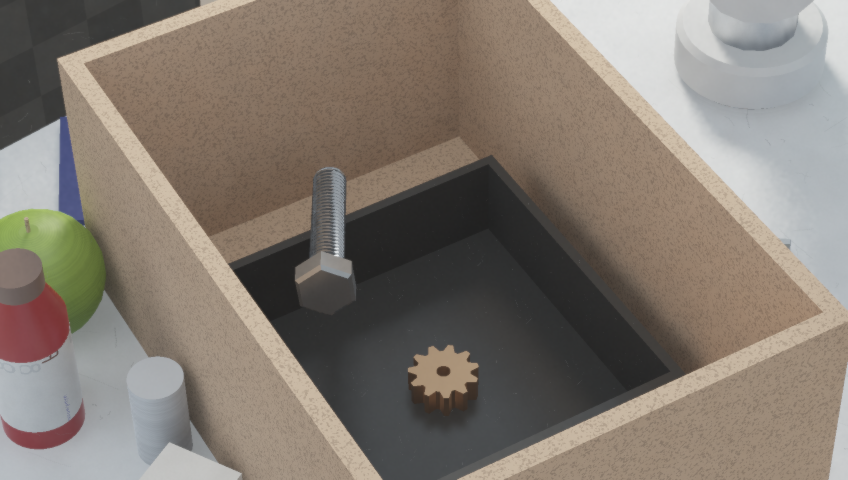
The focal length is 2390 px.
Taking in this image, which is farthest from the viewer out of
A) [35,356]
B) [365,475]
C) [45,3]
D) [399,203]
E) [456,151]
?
[45,3]

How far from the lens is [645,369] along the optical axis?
132.5 centimetres

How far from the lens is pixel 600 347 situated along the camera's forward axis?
136.9cm

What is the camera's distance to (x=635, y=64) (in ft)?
5.138

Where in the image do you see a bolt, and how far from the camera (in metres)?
(327, 248), 1.329 metres

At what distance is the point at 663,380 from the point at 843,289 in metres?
0.181

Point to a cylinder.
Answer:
(158, 406)

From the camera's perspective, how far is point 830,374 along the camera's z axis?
3.919ft

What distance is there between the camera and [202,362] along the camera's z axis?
1.282 m

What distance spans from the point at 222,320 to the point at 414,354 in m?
0.196

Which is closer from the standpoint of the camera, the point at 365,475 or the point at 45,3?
the point at 365,475

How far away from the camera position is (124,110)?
1355mm

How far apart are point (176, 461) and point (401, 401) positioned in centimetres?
14.0

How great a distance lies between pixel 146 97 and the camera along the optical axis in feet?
4.452

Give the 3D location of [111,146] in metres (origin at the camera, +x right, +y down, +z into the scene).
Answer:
(-0.168, -0.050, 1.284)

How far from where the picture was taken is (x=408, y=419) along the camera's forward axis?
1.347 m

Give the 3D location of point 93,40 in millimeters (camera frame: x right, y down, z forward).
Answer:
(-261, -157, 1888)

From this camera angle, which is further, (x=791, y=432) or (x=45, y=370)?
(x=45, y=370)

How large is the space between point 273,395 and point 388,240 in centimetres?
25.1
